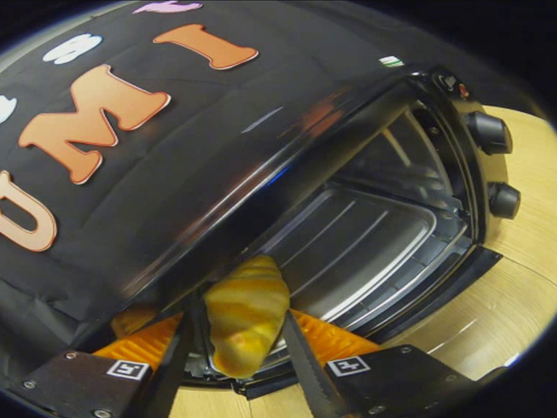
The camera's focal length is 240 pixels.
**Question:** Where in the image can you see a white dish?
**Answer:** I can't tell, because I don't see any white dish.

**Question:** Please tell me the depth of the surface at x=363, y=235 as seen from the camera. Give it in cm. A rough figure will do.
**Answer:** 19cm

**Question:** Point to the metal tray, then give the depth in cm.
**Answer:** x=361, y=245, 18cm

